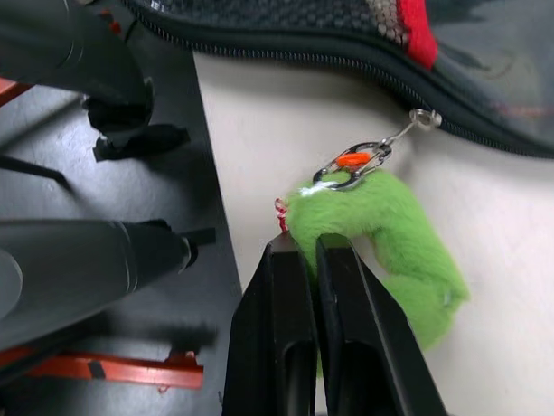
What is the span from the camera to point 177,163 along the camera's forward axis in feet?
2.731

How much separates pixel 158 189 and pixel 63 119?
0.282 m

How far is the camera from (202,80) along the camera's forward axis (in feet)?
0.453

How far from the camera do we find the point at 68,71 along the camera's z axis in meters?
0.359

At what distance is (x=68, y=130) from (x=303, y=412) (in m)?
0.936

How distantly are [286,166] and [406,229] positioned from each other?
0.057 m

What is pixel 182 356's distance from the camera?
0.767 metres

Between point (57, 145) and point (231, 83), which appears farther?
point (57, 145)

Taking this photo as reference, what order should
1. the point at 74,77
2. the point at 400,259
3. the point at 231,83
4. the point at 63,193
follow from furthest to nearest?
the point at 63,193
the point at 74,77
the point at 231,83
the point at 400,259

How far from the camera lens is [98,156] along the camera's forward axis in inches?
32.38

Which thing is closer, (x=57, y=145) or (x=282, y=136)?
(x=282, y=136)

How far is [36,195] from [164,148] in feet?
1.042

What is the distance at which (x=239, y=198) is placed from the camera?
5.40 inches

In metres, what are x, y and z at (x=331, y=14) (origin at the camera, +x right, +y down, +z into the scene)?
(0.018, -0.064, 0.118)

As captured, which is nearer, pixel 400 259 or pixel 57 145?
pixel 400 259

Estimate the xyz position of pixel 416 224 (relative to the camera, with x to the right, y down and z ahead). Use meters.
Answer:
(0.039, 0.005, 0.101)

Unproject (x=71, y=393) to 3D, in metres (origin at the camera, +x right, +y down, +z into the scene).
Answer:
(-0.446, 0.404, 0.755)

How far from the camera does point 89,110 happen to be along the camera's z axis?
1.788 ft

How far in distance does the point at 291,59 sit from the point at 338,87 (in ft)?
0.073

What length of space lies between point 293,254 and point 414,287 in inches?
1.65

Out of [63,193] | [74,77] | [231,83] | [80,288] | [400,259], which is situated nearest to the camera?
[400,259]

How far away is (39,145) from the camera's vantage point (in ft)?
2.696

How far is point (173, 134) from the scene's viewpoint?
82.2cm
